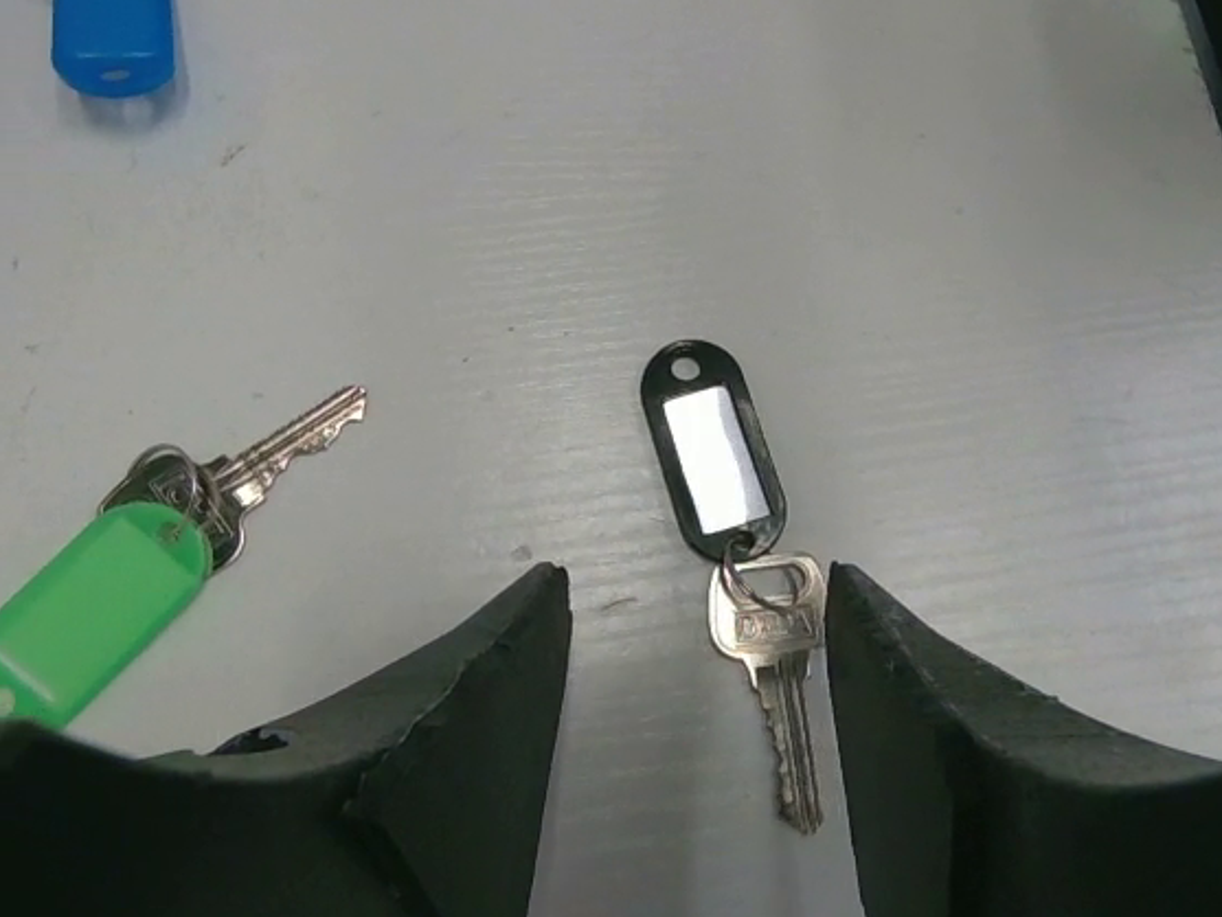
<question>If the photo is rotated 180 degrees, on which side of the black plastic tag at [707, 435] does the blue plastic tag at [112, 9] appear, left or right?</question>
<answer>right</answer>
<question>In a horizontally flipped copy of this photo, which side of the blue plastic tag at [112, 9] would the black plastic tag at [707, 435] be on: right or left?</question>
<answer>left</answer>
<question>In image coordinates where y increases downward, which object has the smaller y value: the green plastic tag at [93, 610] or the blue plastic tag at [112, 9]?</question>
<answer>the blue plastic tag</answer>
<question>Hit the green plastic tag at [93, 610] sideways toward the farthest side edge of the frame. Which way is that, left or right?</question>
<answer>right</answer>
